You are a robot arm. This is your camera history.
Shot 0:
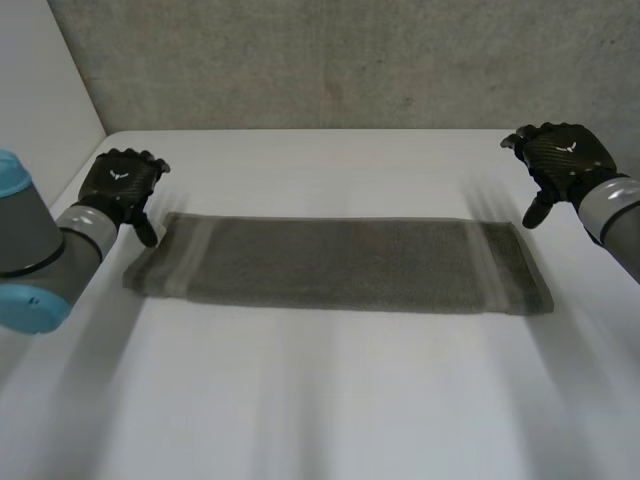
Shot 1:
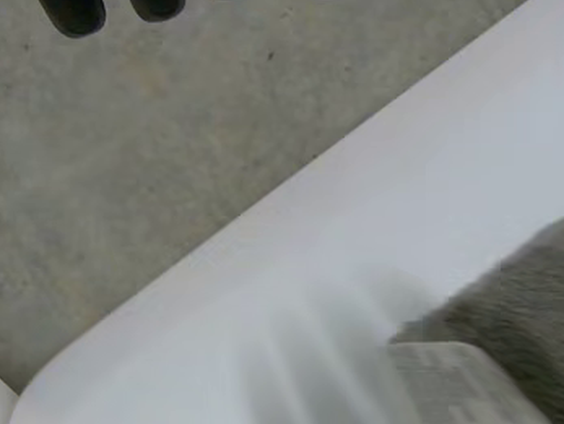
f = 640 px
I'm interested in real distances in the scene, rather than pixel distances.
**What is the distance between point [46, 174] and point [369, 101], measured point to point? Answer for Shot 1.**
289 mm

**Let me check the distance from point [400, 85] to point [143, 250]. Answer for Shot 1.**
280 mm

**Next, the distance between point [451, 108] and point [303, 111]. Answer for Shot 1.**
148 mm

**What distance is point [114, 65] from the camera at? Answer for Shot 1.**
543 mm

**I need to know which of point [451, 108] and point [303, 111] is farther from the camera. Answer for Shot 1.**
point [303, 111]

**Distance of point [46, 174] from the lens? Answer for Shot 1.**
554 mm

